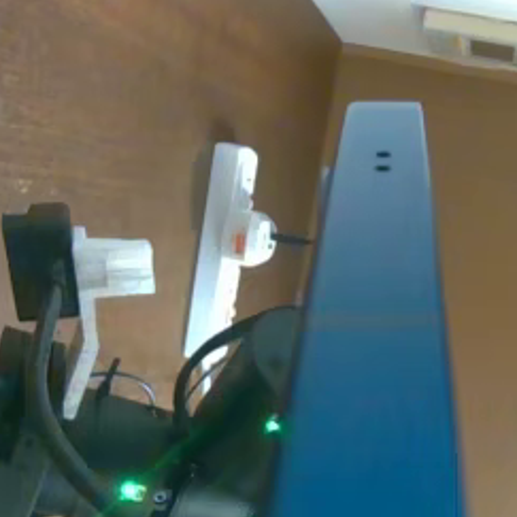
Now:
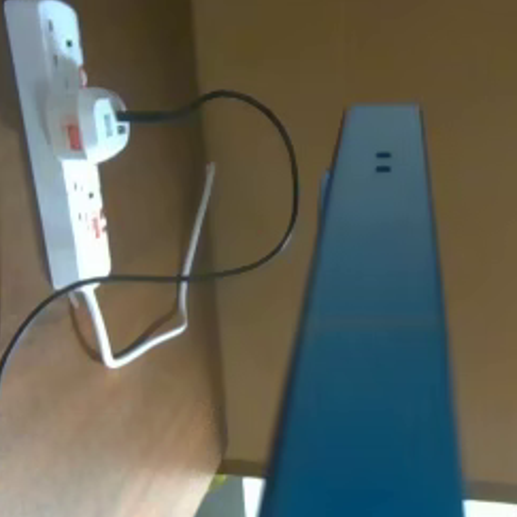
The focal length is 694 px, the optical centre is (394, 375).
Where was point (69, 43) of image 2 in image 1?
[248, 179]
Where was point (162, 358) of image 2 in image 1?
hidden
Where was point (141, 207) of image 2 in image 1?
[251, 312]
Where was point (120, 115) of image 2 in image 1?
[272, 236]
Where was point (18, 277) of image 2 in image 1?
[163, 342]
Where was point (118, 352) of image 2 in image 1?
hidden
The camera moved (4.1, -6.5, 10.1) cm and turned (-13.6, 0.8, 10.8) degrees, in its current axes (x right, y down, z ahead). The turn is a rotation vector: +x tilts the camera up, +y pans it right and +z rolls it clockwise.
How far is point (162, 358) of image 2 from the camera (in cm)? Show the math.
In image 1: hidden, so can't triangulate
Depth by eye ≈ 77.2 cm
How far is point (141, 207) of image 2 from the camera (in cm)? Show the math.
In image 1: (251, 312)
Lens distortion: small
Without the rotation = (251, 312) rotated by (13.6, -0.8, -10.8) degrees = (208, 171)
Shift in x = 208 - 141 = 67 px
Pixels from centre = 208 - 394 = -186 px
Depth = (focal length × move right - pixels from centre × move ahead) / shift = (694 × 4.1 - (-186) × 10.1) / 67 = (2845.4 - (-1878.6)) / 67 = 4724 / 67 = 70.5 cm
